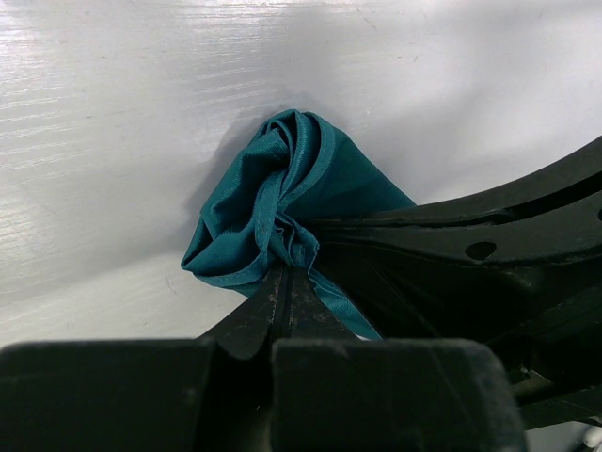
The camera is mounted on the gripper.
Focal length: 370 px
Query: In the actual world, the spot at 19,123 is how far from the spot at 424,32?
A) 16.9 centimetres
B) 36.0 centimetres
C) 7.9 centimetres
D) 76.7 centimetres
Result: A
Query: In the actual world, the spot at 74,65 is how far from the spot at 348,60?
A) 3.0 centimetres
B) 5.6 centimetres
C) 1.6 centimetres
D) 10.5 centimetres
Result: D
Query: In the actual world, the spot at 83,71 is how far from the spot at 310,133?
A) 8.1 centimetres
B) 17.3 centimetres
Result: A
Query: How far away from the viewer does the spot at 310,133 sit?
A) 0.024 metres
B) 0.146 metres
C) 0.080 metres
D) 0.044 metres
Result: B
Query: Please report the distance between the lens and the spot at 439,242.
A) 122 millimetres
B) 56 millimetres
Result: A
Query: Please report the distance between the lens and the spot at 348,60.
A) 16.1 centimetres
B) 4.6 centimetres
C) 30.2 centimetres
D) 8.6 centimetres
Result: A
